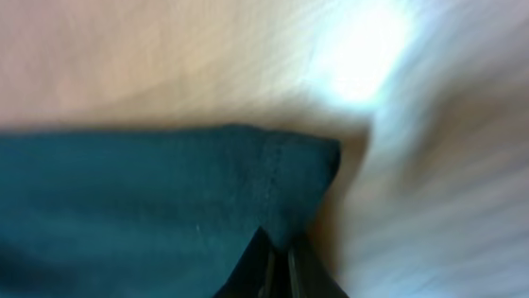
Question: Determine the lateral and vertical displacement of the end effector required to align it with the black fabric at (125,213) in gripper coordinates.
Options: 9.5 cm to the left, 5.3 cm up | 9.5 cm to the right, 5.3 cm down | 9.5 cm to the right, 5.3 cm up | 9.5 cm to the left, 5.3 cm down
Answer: 9.5 cm to the left, 5.3 cm down

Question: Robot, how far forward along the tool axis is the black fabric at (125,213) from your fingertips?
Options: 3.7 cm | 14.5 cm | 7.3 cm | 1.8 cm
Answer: 7.3 cm

